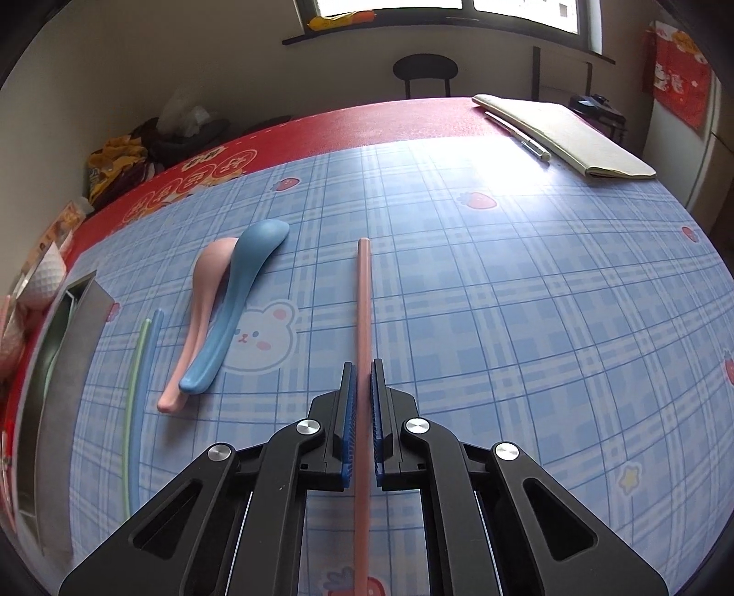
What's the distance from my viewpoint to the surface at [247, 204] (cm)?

approx. 24.8 centimeters

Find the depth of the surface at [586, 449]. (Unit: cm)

approx. 8.5 centimeters

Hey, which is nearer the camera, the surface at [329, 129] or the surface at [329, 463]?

the surface at [329, 463]

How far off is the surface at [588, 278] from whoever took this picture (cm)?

approx. 13.5 centimeters

